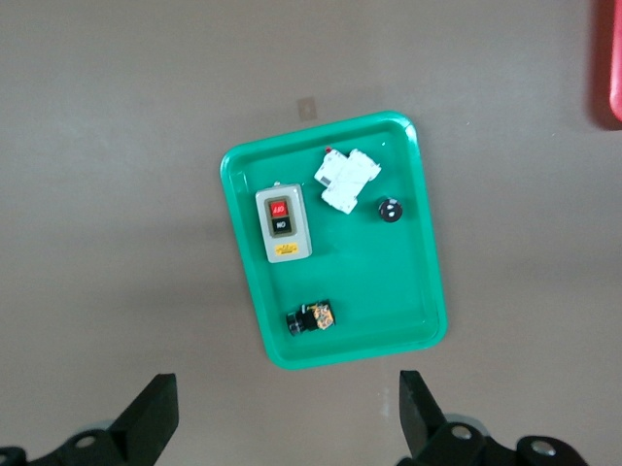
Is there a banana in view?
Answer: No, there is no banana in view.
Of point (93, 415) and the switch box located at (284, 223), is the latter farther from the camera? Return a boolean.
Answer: False
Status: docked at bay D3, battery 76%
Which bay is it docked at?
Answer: It is docked at bay D3.
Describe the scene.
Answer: A green tray sits on a plain greyish surface, holding a grey box with red and black buttons, a white plastic part, a small round black item and a small black part with an orange patterned label. Two black gripper fingers show at the bottom edge, and part of a red object is at the top right.
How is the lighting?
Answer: Soft and fairly even
